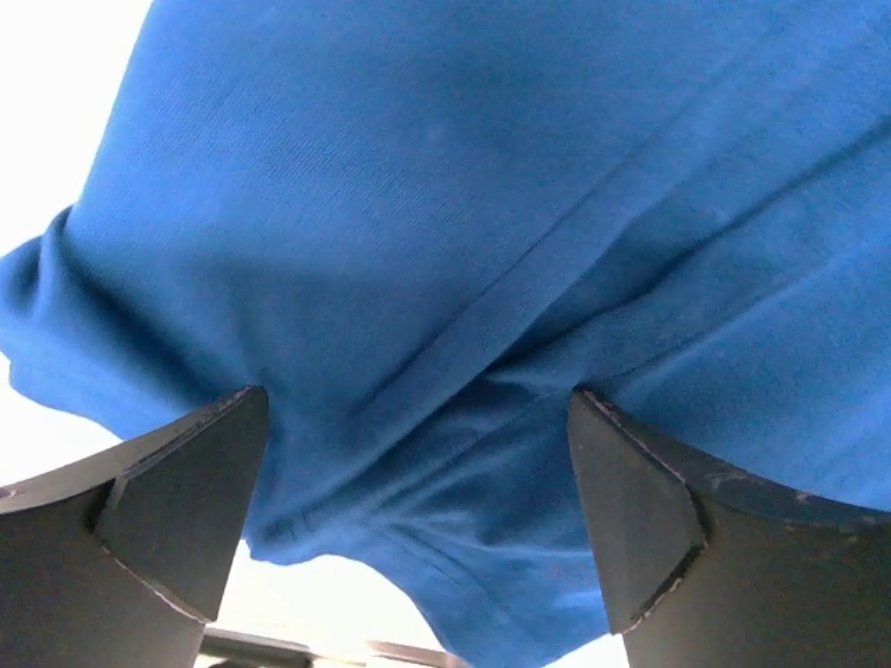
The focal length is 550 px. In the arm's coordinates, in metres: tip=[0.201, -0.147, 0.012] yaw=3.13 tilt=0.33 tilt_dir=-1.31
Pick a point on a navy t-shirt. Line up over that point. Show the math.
Navy t-shirt: pixel (412, 216)
Where the gripper would land: (415, 400)
Error right in the picture: about 0.000 m
Error up in the picture: about 0.053 m
Picture right, in the arm's axes = (cos(yaw), sin(yaw)) = (cos(3.13), sin(3.13)) = (-1.000, 0.012)
Picture up, in the arm's axes = (-sin(yaw), cos(yaw)) = (-0.012, -1.000)
Move = error right * picture right + error up * picture up = 0.000 * (-1.000, 0.012) + 0.053 * (-0.012, -1.000) = (-0.001, -0.053) m
Goal = tip + move = (0.201, -0.147) + (-0.001, -0.053) = (0.200, -0.200) m
Length of the move = sqrt((-0.001)^2 + (-0.053)^2) = 0.053 m
Lined up already (within 0.02 m)? 0.053 >= 0.02, so no
